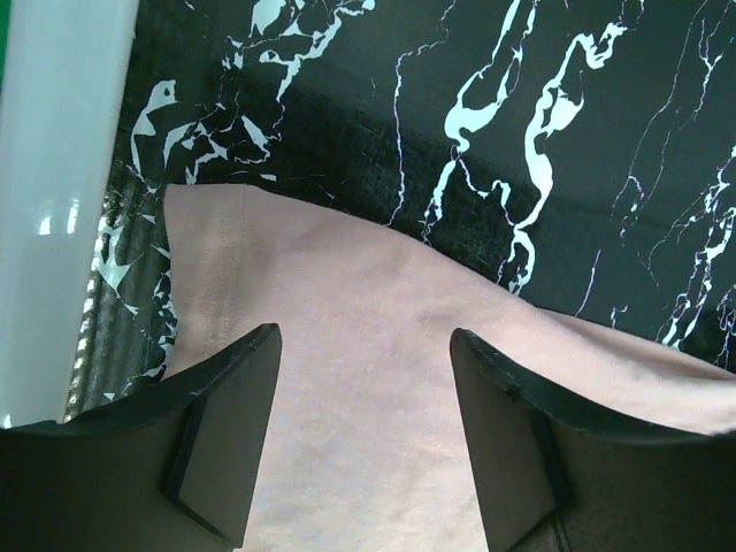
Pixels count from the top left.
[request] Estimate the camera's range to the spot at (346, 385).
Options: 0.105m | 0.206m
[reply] 0.206m
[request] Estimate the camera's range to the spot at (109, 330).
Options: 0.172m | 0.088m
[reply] 0.172m
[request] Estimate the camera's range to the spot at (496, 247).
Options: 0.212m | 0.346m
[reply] 0.212m
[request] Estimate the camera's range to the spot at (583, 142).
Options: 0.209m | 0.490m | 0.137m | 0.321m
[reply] 0.209m
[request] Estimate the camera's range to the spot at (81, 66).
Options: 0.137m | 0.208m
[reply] 0.137m
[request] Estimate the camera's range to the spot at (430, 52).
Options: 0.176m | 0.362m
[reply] 0.176m
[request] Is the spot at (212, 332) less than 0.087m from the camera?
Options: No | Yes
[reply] No
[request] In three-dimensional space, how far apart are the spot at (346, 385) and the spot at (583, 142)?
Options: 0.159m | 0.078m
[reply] 0.159m
